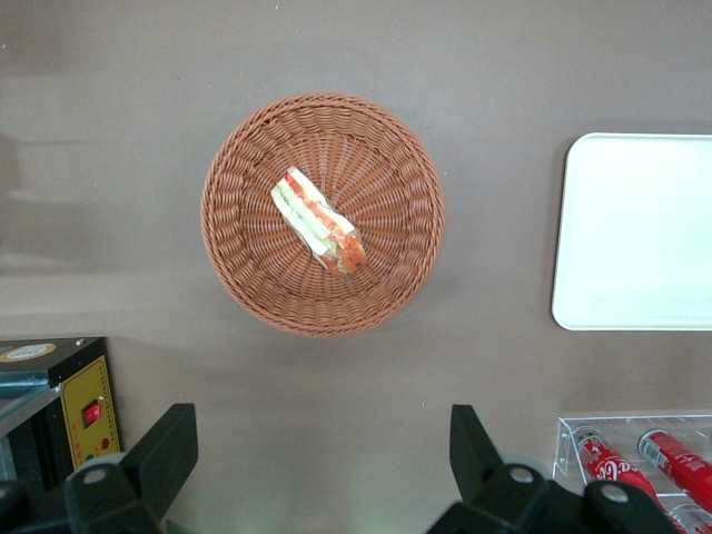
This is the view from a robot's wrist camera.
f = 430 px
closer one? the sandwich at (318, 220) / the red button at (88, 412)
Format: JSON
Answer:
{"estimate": "sandwich"}
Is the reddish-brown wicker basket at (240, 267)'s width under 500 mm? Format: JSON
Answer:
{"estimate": true}
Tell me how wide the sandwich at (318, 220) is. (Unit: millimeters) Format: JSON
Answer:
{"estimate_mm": 46}
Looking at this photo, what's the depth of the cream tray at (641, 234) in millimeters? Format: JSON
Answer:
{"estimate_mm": 590}
